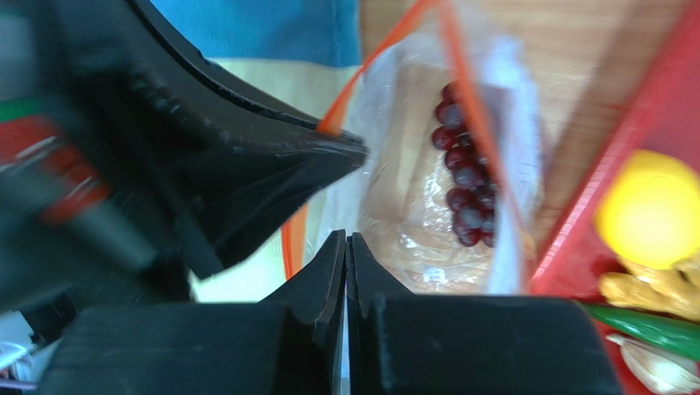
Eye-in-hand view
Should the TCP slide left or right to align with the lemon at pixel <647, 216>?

Right.

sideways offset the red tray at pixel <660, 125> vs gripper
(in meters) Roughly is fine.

0.24 m to the right.

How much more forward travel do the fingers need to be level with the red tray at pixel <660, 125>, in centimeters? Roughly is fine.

Around 13 cm.

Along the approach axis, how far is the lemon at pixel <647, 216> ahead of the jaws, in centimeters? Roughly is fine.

Around 6 cm.

